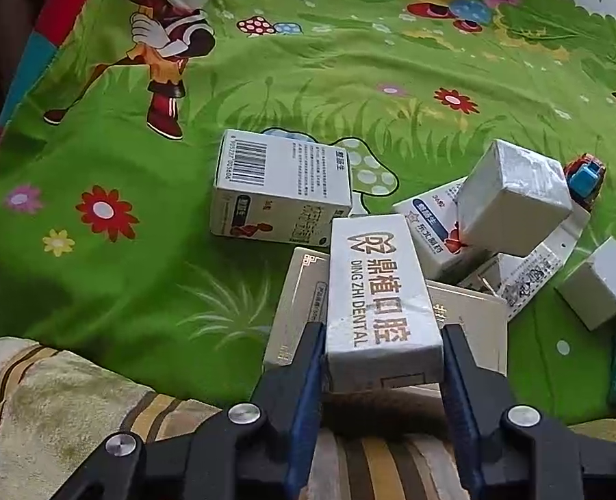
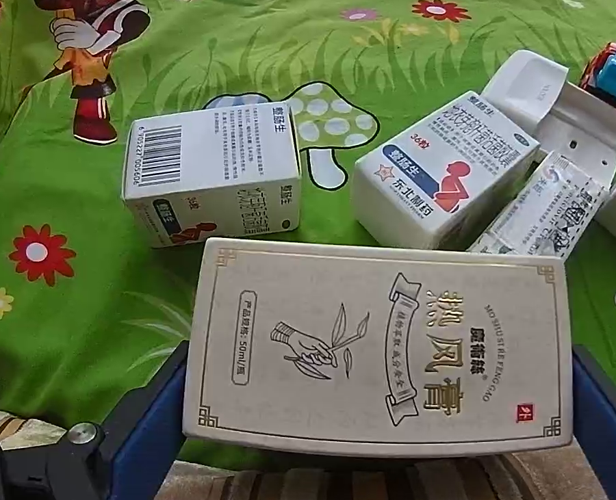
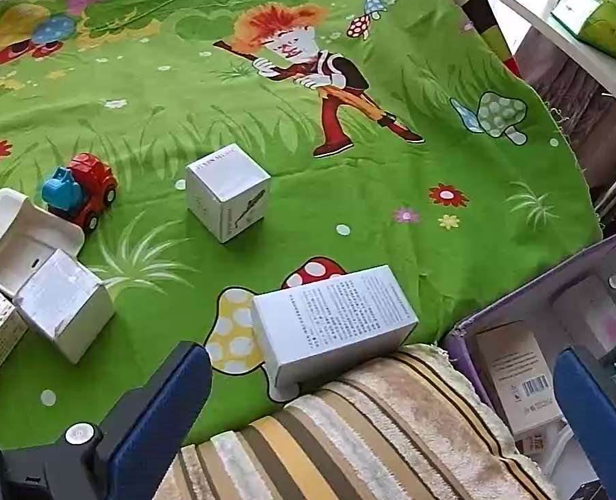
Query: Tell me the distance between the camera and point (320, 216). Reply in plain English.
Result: From the viewpoint of this photo, point (320, 216) is 30.9 centimeters away.
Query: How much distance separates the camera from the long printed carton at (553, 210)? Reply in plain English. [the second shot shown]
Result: The depth at the long printed carton at (553, 210) is 15.1 centimeters.
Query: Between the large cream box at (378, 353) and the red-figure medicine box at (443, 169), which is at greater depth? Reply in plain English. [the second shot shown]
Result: Ranking the large cream box at (378, 353) and the red-figure medicine box at (443, 169) by depth, the farther comes out as the red-figure medicine box.
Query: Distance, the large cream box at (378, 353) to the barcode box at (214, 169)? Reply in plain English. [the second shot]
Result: The large cream box at (378, 353) and the barcode box at (214, 169) sit about 9.3 centimeters from each other.
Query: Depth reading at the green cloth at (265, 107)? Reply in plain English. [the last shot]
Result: The green cloth at (265, 107) has a depth from the camera of 37.6 centimeters.
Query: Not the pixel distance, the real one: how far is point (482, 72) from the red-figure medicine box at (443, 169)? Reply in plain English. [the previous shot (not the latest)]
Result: Measured in 3D, the distance from point (482, 72) to the red-figure medicine box at (443, 169) is 12.0 centimeters.
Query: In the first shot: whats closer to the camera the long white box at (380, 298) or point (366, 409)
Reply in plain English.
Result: For the long white box at (380, 298) versus point (366, 409), closer to the camera is the long white box at (380, 298).
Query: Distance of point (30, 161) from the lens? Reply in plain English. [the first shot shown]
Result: The camera sees point (30, 161) at a depth of 22.7 centimeters.
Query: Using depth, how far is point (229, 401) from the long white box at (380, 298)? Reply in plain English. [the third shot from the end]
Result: The direct distance between point (229, 401) and the long white box at (380, 298) works out to 9.8 centimeters.
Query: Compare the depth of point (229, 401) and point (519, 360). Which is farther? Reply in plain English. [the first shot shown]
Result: Checking point (229, 401) against point (519, 360), the farther from the camera turns out to be point (519, 360).
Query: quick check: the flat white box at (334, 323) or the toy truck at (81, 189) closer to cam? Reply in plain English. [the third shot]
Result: Measured from the camera, the closer of the flat white box at (334, 323) and the toy truck at (81, 189) is the flat white box.
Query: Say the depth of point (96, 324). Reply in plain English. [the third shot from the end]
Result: The z-distance from the camera to point (96, 324) is 17.9 centimeters.
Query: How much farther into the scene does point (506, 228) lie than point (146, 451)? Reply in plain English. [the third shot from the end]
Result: The difference in camera distance, point (506, 228) minus point (146, 451), is 10.6 centimeters.
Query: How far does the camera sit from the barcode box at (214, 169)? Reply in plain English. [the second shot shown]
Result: The depth of the barcode box at (214, 169) is 15.2 centimeters.
